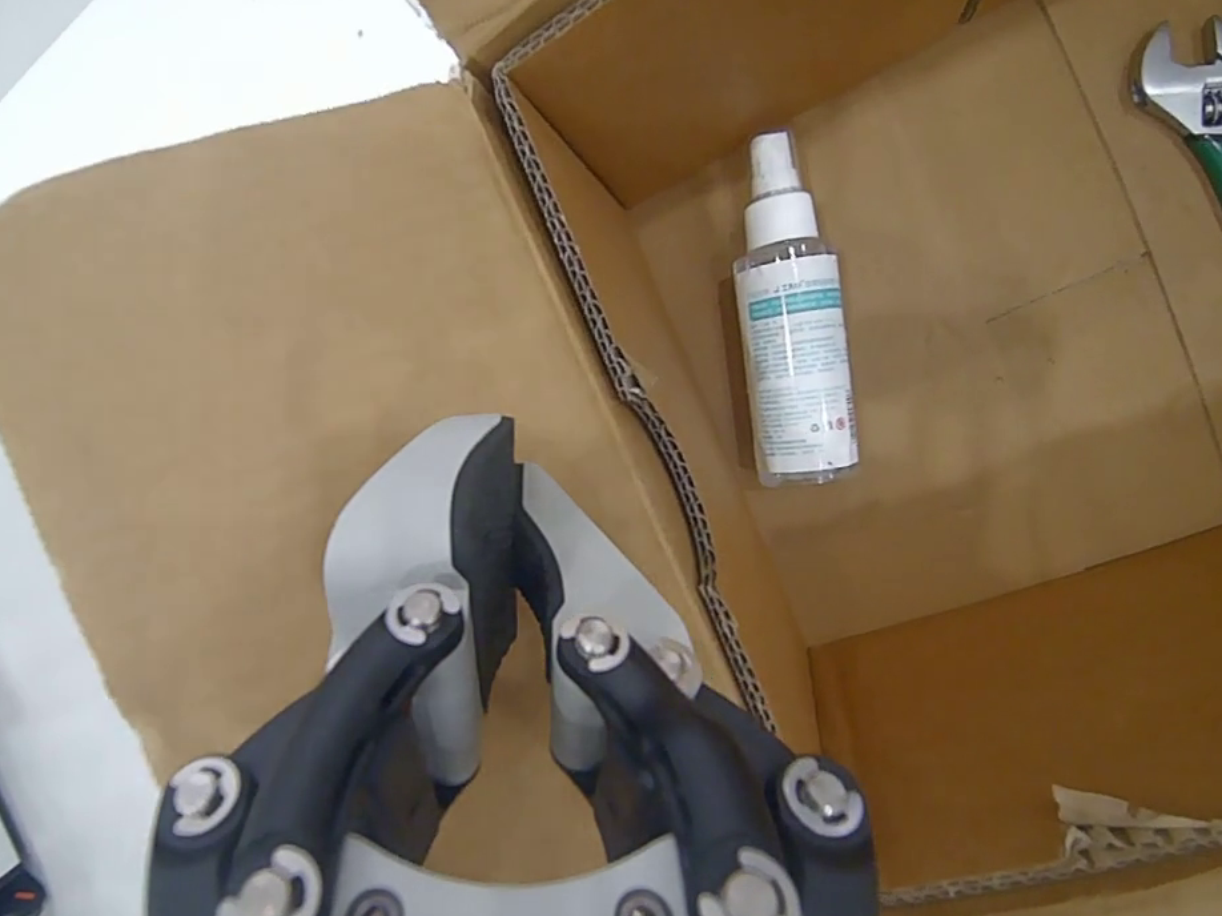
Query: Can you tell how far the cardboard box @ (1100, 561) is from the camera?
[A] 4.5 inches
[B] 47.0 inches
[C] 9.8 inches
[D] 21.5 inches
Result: C
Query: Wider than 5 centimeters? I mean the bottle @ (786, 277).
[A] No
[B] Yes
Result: A
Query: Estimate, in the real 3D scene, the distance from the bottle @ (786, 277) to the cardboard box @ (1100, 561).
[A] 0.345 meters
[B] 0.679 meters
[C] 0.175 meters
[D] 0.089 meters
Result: C
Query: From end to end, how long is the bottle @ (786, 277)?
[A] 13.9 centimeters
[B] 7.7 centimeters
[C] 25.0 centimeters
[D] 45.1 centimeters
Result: A
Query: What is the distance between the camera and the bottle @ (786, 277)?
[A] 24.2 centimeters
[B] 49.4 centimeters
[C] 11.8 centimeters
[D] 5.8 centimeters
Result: A
